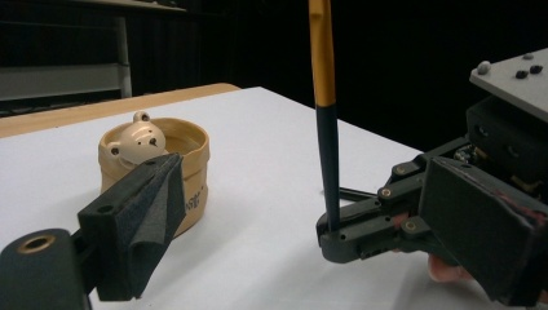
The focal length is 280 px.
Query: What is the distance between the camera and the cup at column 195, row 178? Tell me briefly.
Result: Depth: 21.7 cm.
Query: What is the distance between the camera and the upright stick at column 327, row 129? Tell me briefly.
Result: Depth: 10.5 cm.
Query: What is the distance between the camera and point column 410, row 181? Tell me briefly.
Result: Depth: 17.0 cm.
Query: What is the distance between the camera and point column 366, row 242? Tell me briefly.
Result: Depth: 14.9 cm.
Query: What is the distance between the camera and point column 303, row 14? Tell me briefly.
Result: Depth: 128.4 cm.
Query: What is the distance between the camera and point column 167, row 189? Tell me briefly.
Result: Depth: 8.0 cm.
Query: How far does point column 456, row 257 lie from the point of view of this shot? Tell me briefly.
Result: Roughly 7.7 cm from the viewpoint.
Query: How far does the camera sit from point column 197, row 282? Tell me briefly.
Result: Point column 197, row 282 sits about 20.1 cm away.
